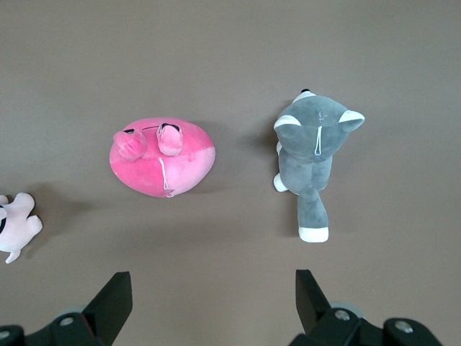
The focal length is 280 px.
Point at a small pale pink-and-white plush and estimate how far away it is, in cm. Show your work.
Location: (14, 225)
Endpoints: (21, 192), (21, 250)
Size in pixels = 250 − 192 = 58 px
Physical size ≈ 12.3 cm
Distance = focal length × physical size / size in pixels = 280 × 12.3 / 58 = 59.4 cm
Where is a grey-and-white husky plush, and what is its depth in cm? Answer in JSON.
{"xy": [313, 148], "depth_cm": 44.8}
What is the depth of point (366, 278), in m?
0.61
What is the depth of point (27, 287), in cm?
63.0
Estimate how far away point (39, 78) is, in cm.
58.9
